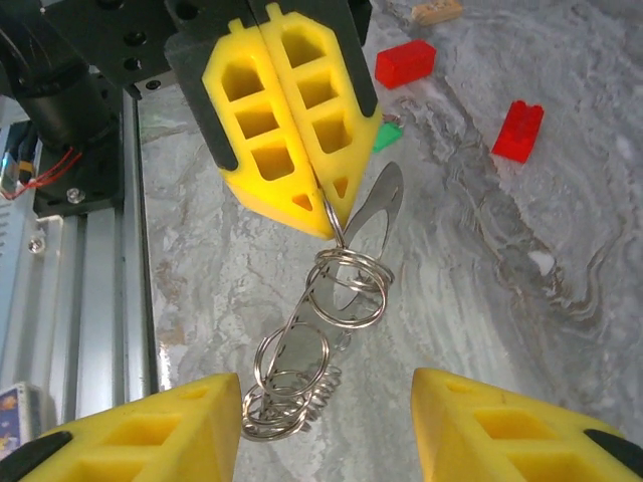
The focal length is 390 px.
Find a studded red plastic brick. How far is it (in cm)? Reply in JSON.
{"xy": [403, 64], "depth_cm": 41.2}
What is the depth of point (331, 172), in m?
0.115
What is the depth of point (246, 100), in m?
0.107
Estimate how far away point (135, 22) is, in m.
0.111
